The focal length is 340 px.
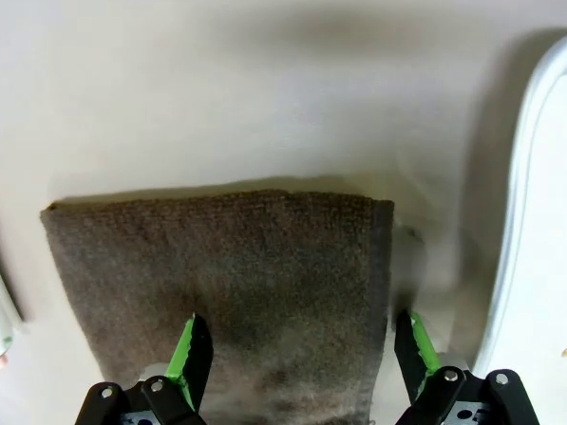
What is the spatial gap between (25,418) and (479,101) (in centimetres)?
52.3

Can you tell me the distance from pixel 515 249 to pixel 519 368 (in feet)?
0.34

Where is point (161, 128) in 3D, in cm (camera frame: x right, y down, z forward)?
(-5.0, -3.4, 13.3)

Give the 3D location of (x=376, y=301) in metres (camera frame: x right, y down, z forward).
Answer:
(0.037, 0.036, 0.133)

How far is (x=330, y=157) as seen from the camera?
12.8cm

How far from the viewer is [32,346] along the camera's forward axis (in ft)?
0.68

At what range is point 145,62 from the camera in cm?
12.4

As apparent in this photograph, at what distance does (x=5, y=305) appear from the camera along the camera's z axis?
174 mm

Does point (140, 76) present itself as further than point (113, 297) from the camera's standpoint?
No

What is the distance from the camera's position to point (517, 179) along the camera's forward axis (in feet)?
0.30

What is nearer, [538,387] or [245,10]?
[245,10]

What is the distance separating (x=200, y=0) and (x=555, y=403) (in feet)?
1.01

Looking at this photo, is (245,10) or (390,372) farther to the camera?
(390,372)

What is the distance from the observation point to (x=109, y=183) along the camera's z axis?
14.5cm

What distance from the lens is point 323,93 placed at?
120 millimetres

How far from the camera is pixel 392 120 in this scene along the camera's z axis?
0.12 m

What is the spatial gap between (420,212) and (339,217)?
0.04m

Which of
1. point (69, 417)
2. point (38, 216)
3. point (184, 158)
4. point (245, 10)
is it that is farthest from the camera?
point (69, 417)

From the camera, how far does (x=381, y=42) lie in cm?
11.1

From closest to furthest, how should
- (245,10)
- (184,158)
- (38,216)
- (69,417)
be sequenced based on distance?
1. (245,10)
2. (184,158)
3. (38,216)
4. (69,417)

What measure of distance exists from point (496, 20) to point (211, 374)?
0.655ft

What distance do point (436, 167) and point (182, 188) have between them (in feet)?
0.34

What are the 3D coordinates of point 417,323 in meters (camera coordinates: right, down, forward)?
(0.050, 0.041, 0.118)
